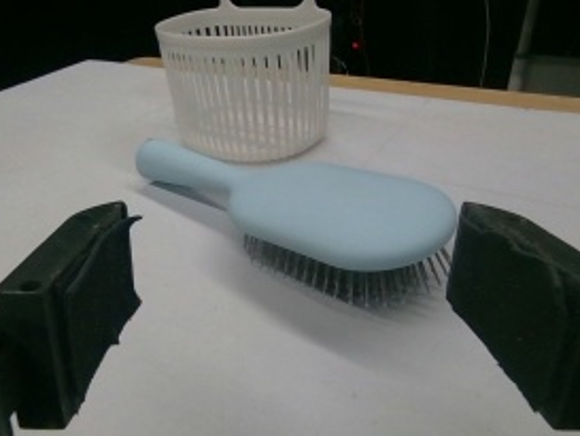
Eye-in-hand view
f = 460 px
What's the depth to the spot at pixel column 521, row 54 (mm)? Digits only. 1506
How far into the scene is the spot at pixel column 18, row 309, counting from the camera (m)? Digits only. 0.063
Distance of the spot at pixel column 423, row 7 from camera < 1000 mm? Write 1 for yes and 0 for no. 0
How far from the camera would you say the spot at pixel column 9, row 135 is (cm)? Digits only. 43.2
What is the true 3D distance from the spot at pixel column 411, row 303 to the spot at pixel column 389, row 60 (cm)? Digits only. 167.3
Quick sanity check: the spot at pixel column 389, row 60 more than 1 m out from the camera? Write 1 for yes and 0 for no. 1
